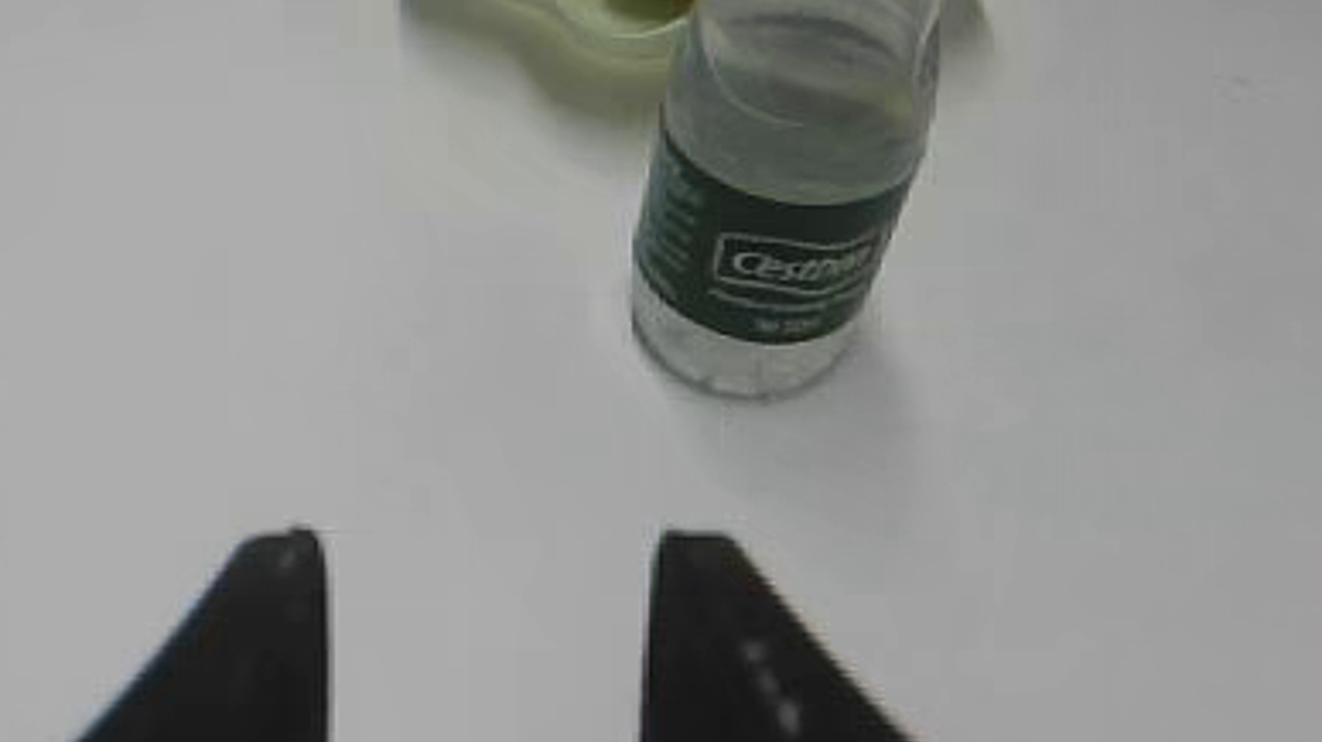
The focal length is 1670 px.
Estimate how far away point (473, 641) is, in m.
0.388
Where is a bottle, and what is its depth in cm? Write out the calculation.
Location: (807, 63)
Opposite edges: (686, 44), (931, 105)
Size in the image = √((931 − 686)² + (105 − 44)²) = 252 px
Real size ≈ 5.7 cm
Distance from the camera = focal length × real size ÷ size in the image = 1670 × 5.7 ÷ 252 = 37.8 cm
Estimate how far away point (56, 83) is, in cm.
50.6
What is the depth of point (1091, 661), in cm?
39.7
